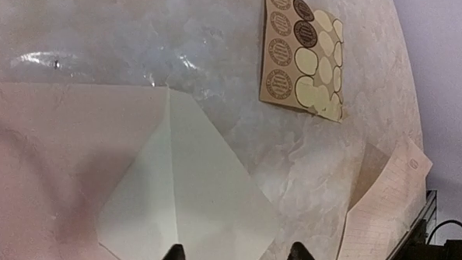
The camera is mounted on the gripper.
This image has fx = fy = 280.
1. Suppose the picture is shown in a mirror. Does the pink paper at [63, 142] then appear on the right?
yes
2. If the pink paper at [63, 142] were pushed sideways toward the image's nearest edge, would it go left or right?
left
